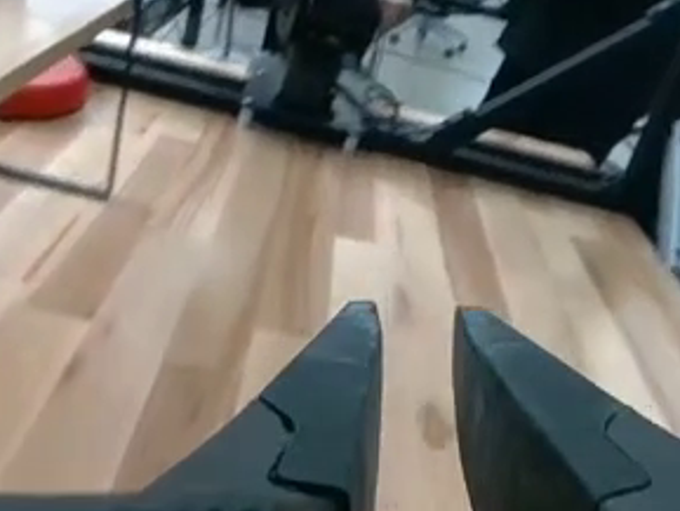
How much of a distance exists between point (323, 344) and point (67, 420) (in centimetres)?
30.9

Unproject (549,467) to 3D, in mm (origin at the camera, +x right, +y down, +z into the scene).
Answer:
(19, 19, 69)

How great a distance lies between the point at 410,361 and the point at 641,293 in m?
0.278

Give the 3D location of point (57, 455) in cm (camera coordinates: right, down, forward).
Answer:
(-12.6, 8.9, 34.7)

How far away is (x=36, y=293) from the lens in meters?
0.444

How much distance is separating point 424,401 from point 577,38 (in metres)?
1.401

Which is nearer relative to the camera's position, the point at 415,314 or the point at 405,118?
the point at 415,314

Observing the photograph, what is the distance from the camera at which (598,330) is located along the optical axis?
0.571 metres

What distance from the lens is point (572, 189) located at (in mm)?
799

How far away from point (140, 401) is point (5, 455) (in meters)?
0.068

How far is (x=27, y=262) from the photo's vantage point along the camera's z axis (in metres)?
0.467

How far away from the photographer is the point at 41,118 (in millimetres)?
654

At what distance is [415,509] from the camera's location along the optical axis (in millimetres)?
372

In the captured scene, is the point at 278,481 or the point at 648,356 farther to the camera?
the point at 648,356

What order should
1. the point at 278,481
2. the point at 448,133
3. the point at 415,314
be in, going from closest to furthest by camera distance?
the point at 278,481
the point at 415,314
the point at 448,133

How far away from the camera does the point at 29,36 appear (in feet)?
1.197

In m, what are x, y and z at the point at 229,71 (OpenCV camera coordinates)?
(-0.122, -0.203, 0.837)

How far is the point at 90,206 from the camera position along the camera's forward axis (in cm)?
54.6

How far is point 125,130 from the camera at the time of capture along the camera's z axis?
67.4 cm

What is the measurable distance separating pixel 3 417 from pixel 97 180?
0.260m

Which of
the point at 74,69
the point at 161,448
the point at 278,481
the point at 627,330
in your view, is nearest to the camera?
the point at 278,481

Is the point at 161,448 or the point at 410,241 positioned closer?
the point at 161,448

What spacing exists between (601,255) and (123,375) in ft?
1.533
